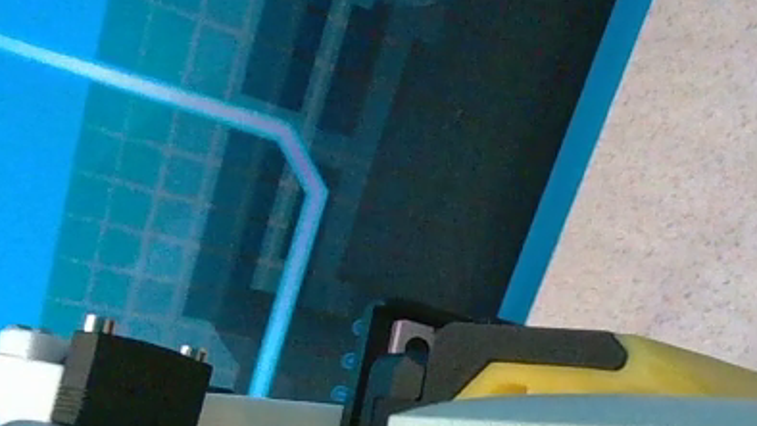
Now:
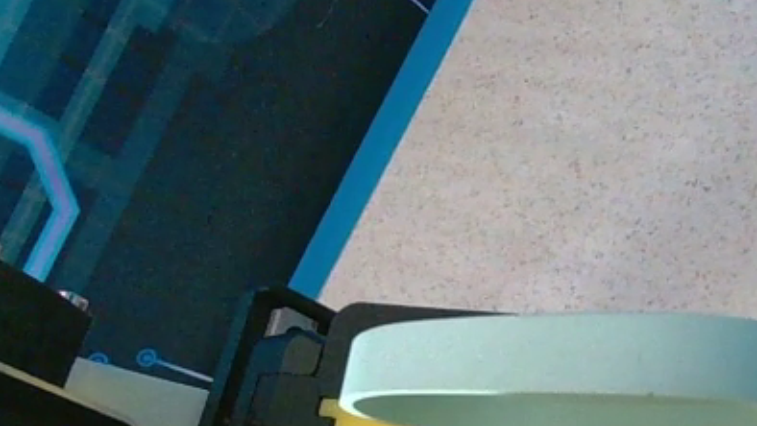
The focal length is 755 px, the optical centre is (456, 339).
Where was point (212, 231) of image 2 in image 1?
[448, 190]
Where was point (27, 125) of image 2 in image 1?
[274, 122]
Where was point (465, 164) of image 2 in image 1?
[696, 82]
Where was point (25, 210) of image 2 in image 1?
[283, 199]
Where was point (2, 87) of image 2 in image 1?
[250, 92]
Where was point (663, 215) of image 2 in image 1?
out of view
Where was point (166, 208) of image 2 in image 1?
[403, 175]
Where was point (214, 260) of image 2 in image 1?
[454, 218]
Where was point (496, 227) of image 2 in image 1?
[733, 151]
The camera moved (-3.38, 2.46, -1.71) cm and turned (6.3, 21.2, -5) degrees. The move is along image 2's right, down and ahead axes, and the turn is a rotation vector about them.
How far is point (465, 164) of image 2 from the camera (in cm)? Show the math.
Match in image 1: (696, 82)
Lens distortion: small
With the camera's turn undone = (696, 82) rotated by (-6.3, -21.2, 5) degrees = (423, 191)
Shift in x = 423 - 465 = -42 px
Pixels from centre = 423 - 456 = -33 px
Depth = (focal length * move right - pixels from centre * move ahead) / shift = (755 * (-3.38) - (-33) * (-1.71)) / (-42) = (-2551.9 - 56.43) / (-42) = -2608.33 / (-42) = 62.1 cm
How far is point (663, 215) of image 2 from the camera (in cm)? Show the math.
Match in image 1: out of view, so can't triangulate
Depth ≈ 47.8 cm
